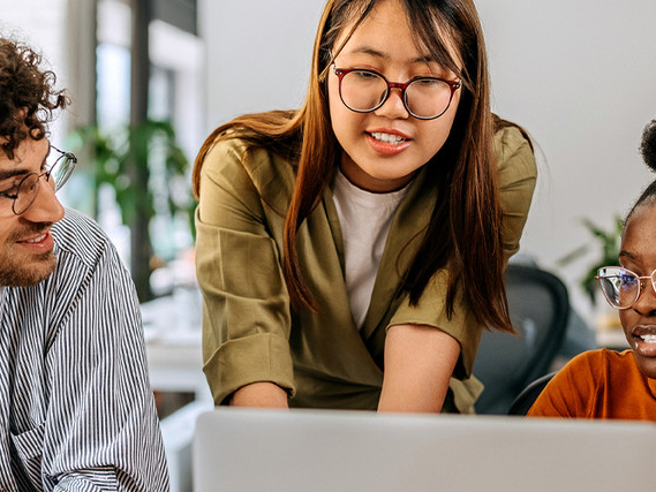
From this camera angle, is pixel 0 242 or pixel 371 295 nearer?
pixel 0 242

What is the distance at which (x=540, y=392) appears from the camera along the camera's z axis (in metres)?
1.45

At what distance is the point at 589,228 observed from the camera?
3.10 m

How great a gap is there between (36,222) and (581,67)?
2.16 m

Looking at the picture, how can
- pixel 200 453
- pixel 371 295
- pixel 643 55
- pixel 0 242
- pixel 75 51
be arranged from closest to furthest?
1. pixel 200 453
2. pixel 0 242
3. pixel 371 295
4. pixel 643 55
5. pixel 75 51

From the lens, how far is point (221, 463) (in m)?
0.68

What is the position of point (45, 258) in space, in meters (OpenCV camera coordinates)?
(-0.42, 0.02, 1.23)

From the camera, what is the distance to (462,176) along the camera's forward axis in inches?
53.3

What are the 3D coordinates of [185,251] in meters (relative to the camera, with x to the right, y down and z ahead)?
(-0.71, 0.03, 4.18)

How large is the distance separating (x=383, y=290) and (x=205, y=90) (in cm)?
162

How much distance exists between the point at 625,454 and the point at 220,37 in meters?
2.38

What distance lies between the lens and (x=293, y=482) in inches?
26.2

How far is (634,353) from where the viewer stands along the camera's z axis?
47.9 inches

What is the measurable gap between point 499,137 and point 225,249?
504 millimetres

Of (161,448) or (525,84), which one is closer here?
(161,448)

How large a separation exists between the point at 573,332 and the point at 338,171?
1.56 meters

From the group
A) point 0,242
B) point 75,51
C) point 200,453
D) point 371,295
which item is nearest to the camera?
point 200,453

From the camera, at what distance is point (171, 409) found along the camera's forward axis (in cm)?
472

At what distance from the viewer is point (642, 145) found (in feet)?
4.28

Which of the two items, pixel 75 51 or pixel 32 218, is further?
pixel 75 51

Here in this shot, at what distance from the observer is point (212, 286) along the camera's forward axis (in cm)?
137

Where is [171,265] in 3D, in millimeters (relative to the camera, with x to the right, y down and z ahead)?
(-889, 111, 4753)

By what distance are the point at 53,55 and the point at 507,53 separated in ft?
7.56
